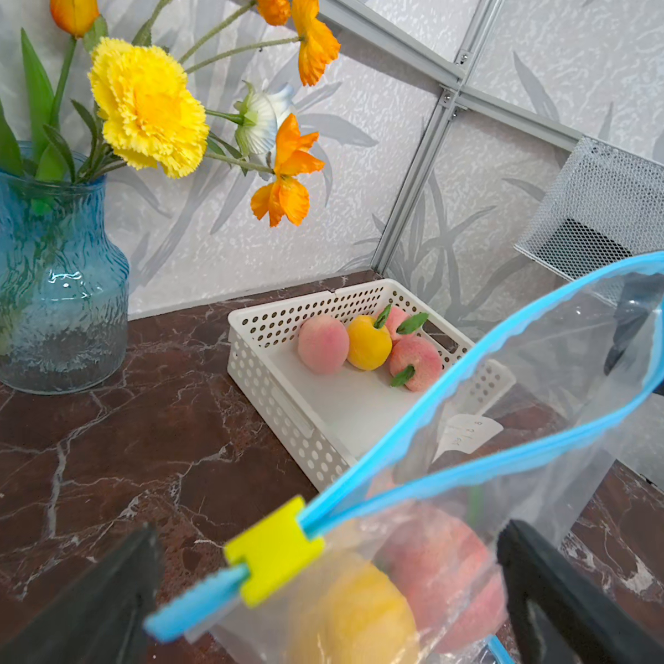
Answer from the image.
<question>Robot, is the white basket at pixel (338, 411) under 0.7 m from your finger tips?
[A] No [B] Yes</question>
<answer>B</answer>
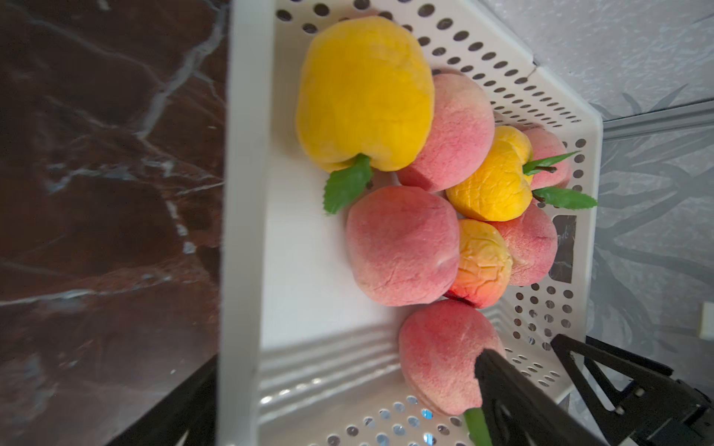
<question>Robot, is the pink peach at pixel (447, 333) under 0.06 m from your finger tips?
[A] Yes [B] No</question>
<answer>B</answer>
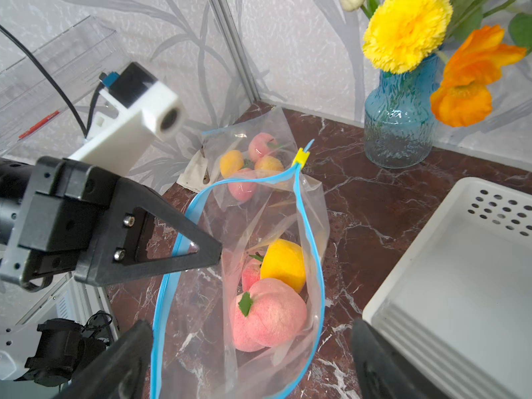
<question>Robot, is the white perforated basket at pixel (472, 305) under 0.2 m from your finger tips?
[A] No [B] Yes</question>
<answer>A</answer>
